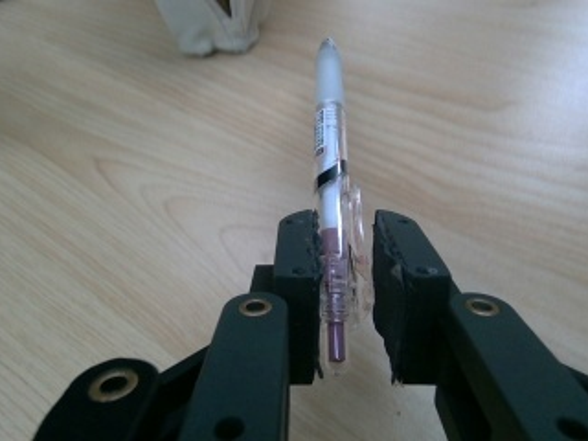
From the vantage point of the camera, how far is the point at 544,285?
132 mm

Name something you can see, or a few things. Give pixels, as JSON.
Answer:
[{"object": "purple core", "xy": [331, 173]}]

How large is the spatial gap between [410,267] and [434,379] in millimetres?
23

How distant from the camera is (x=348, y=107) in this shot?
0.194 m

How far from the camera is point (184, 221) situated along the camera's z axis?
0.163 m

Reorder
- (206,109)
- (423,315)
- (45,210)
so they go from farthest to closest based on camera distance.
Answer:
(206,109) > (45,210) > (423,315)

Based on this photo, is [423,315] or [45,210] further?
[45,210]

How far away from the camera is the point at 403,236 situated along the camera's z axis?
8.7cm

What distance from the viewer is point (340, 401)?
0.387 ft

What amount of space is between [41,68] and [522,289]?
0.273 meters

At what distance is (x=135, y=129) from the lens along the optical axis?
19.9 cm

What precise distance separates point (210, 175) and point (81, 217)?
55 mm

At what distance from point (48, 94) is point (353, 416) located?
22.3 centimetres

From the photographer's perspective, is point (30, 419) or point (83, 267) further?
point (83, 267)

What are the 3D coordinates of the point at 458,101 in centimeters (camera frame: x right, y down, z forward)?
(7.9, -5.7, 18.9)

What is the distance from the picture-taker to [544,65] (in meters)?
0.199

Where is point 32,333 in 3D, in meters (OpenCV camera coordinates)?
(-0.091, 0.039, 0.142)

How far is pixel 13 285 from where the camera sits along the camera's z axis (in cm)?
15.3
